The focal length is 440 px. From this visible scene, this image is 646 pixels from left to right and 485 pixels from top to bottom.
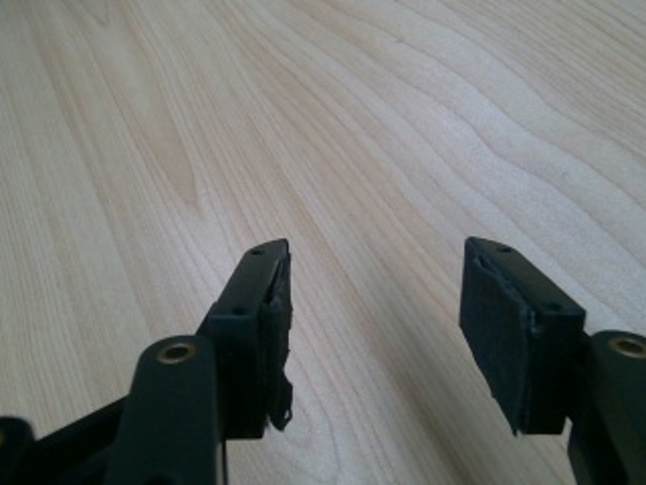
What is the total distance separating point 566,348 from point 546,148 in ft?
0.35

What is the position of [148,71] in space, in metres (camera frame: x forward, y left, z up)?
(0.227, 0.089, 0.087)

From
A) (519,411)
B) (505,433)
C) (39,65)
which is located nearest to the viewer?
(519,411)

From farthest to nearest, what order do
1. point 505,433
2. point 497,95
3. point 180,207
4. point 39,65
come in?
point 39,65 → point 180,207 → point 497,95 → point 505,433

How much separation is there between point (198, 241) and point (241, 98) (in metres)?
0.07

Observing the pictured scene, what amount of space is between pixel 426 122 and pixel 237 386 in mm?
132

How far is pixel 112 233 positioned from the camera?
0.20 m

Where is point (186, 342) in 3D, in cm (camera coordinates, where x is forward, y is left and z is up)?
(7.2, 2.2, -1.6)

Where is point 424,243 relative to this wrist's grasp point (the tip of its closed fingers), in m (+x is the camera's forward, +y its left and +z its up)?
(0.041, -0.023, 0.006)

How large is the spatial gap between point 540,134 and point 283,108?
105 millimetres

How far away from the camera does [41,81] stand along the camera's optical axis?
0.25 metres

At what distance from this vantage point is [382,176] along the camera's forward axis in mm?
167

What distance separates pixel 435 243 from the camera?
0.15 metres

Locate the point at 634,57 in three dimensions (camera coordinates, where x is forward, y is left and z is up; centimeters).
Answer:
(15.5, -11.5, 6.8)

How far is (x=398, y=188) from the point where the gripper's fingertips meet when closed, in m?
0.06

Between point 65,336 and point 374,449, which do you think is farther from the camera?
point 65,336

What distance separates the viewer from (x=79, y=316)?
0.603ft

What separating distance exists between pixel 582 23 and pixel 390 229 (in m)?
0.11

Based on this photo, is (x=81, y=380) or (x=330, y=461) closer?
(x=330, y=461)

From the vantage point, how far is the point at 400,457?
13.1 centimetres

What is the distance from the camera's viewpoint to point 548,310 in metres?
0.07

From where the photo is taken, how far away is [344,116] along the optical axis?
0.598 ft

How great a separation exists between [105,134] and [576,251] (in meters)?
0.21

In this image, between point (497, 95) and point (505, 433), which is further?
point (497, 95)

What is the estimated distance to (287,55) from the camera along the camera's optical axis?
0.20 meters

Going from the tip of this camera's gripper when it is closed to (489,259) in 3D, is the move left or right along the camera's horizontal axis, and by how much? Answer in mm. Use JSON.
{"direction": "right", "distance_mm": 20}

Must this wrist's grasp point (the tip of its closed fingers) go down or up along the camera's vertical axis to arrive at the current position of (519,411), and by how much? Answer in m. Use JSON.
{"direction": "down", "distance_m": 0.022}
